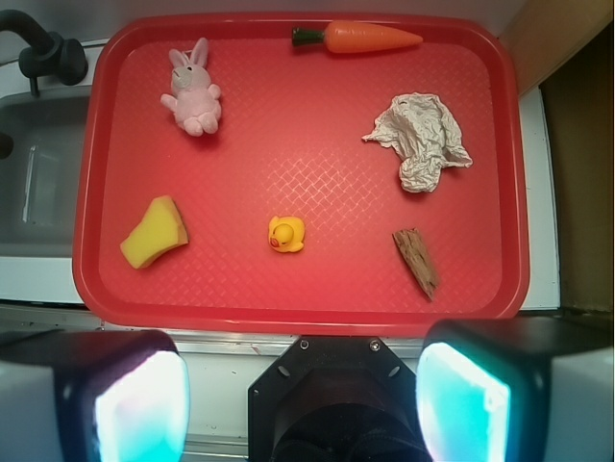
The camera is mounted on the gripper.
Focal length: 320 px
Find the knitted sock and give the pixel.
This image doesn't seem to have a knitted sock in it.
I'm wondering how far the spot at (557, 128) is from the yellow sponge at (155, 232). [cm]
Approximately 39 cm
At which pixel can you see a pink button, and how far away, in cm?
This image doesn't seem to have a pink button in it.
what is distance of the spot at (270, 404) to the camera
[cm]
Approximately 26 cm
From the camera, how far is the spot at (580, 103) in cm?
Approximately 25 cm
